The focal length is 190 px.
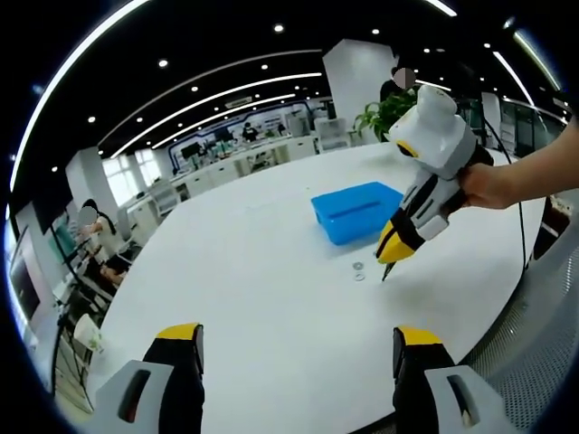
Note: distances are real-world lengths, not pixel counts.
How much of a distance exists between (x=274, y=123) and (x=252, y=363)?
5.701 m

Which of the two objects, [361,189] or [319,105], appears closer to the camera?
[361,189]

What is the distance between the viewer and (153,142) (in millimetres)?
4251

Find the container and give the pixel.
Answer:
(356,210)

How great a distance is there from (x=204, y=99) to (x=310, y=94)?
3034mm

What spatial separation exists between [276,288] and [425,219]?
22.2 centimetres

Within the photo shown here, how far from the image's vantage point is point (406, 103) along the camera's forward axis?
0.496 metres

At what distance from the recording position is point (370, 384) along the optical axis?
0.136 meters

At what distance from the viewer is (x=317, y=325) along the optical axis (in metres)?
0.213

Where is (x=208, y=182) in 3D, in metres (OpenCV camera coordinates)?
(-1.304, -0.757, 2.407)

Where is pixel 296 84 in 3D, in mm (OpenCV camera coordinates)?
(-132, -4309, 4198)

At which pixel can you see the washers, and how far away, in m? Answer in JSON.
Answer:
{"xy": [356, 265], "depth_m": 0.283}

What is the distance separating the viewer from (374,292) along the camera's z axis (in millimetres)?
233

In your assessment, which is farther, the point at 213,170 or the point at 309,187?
the point at 213,170

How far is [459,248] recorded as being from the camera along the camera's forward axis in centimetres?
24.4

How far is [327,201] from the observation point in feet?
1.330

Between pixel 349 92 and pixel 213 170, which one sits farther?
pixel 349 92

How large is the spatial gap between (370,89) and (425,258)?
3139 mm

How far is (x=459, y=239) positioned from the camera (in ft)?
0.854
